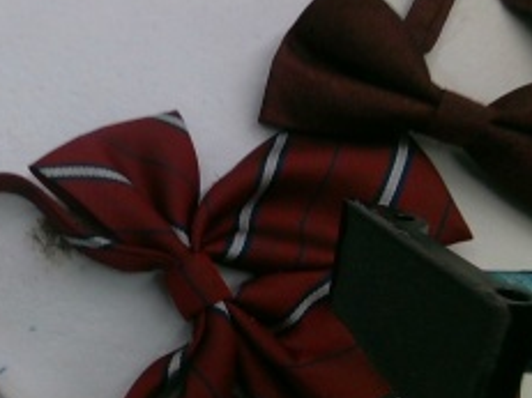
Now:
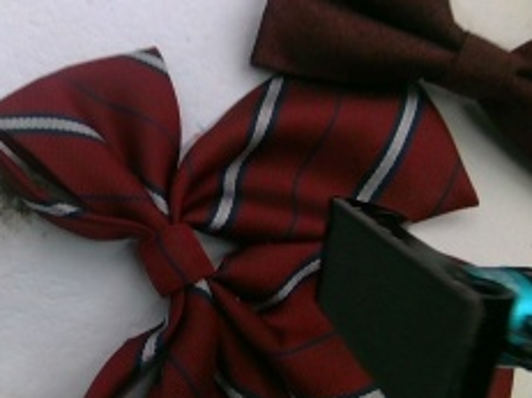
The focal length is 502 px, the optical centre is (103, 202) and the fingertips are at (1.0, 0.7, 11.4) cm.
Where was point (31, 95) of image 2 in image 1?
[71, 149]
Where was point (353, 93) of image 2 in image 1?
[350, 144]
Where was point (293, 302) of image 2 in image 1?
[305, 324]
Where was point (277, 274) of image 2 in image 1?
[289, 299]
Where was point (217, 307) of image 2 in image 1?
[235, 325]
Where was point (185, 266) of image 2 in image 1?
[205, 289]
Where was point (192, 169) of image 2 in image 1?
[210, 207]
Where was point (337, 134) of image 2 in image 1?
[337, 177]
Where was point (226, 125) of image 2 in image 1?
[239, 171]
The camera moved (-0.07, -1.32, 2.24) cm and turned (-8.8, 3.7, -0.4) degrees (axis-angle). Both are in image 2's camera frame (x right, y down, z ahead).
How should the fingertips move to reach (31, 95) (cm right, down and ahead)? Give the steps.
In image 1: (71, 149)
Lens distortion: small
Without the rotation = (71, 149) rotated by (8.8, -3.7, 0.4) degrees = (37, 68)
Disparity in y = 68 - 95 = -27 px
Pixels from centre = 68 - 202 = -134 px
Depth = (focal length · move down - pixels from centre · move ahead) / disparity = (502 · (-1.32) - (-134) · 2.24) / (-27) = (-662.64 - (-300.16)) / (-27) = -362.48 / (-27) = 13.4 cm
Right of the camera = (x - centre x) · depth / focal length = (31 - 103) · 13.4 / 502 = -1.9 cm
Down from the camera = (y - centre y) · depth / focal length = (95 - 202) · 13.4 / 502 = -2.9 cm
From the fingertips = (right, down, depth) - fingertips = (-1.9, -2.9, 13.4) - (1.0, 0.7, 11.4) = (-2.9, -3.6, 2.0) cm
Is that point where the fingertips would close? no
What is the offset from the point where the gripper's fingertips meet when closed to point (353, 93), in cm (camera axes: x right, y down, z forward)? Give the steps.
In image 1: (350, 144)
Lens distortion: small
Without the rotation = (350, 144) rotated by (8.8, -3.7, 0.4) degrees = (318, 68)
Disparity in x = 318 - 353 = -35 px
Pixels from centre = 318 - 103 = 215 px
Depth = (focal length · move right - pixels from centre · move ahead) / disparity = (502 · (-0.07) - 215 · 2.24) / (-35) = (-35.14 - 481.6) / (-35) = -516.74 / (-35) = 14.8 cm
Right of the camera = (x - centre x) · depth / focal length = (353 - 103) · 14.8 / 502 = 7.4 cm
Down from the camera = (y - centre y) · depth / focal length = (93 - 202) · 14.8 / 502 = -3.2 cm
From the fingertips = (right, down, depth) - fingertips = (7.4, -3.2, 14.8) - (1.0, 0.7, 11.4) = (6.4, -3.9, 3.4) cm
Is that point where the fingertips would close? no
